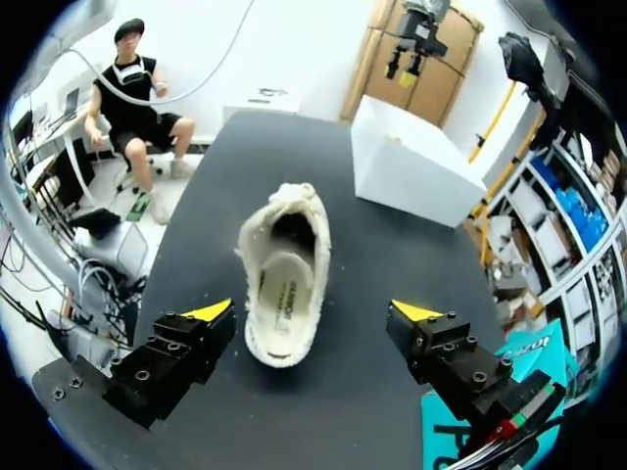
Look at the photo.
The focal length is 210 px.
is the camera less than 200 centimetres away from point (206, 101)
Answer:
yes
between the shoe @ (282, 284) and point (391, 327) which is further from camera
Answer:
the shoe @ (282, 284)
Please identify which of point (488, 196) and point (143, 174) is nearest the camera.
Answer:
point (143, 174)
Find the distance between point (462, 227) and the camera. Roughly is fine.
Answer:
approx. 47 centimetres
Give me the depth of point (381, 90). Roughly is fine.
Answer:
approx. 111 centimetres
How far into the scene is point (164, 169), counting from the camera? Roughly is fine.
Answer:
approx. 131 centimetres
